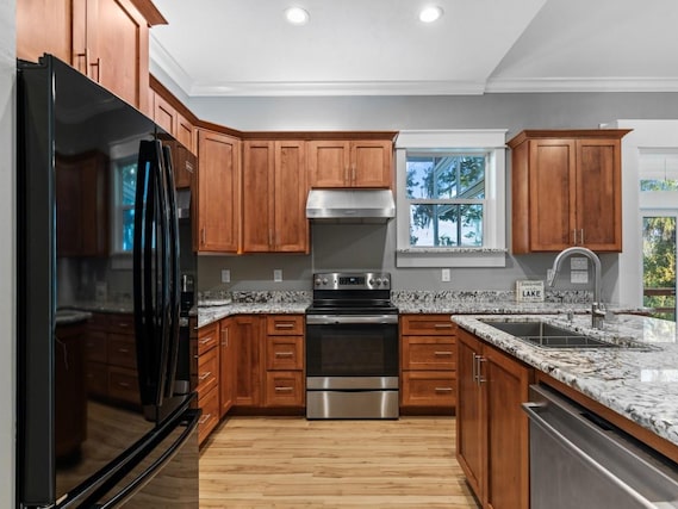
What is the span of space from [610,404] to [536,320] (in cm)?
130

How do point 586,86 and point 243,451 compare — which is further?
point 586,86

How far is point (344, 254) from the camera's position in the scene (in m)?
3.95

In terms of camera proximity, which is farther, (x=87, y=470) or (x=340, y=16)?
(x=340, y=16)

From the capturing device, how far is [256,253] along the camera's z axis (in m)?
3.77

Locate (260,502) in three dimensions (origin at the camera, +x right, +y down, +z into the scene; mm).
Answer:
(-413, 1309, 2215)

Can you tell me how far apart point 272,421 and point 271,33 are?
2935 mm

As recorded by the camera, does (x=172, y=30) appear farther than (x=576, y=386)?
Yes

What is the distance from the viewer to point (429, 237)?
406cm

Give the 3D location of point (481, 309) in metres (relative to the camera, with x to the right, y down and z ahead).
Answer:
(1.12, 0.43, 3.24)

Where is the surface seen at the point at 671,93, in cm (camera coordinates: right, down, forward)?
(319, -154, 390)

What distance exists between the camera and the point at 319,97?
3945 millimetres

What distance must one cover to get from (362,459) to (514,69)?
346 cm

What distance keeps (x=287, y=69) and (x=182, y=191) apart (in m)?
2.46

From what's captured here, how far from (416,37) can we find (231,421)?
3.26 metres

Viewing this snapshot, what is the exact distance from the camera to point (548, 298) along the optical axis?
3.85 meters

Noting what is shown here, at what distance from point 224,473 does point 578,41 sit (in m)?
3.99

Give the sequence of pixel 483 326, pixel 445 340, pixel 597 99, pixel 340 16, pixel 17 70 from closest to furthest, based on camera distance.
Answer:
pixel 17 70 → pixel 483 326 → pixel 340 16 → pixel 445 340 → pixel 597 99

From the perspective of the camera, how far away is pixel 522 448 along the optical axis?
1444 mm

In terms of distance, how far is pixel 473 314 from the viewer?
323 centimetres

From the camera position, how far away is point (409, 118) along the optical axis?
3.94 m

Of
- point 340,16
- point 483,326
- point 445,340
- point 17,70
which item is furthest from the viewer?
point 445,340

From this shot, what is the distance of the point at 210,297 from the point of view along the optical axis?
12.9 ft
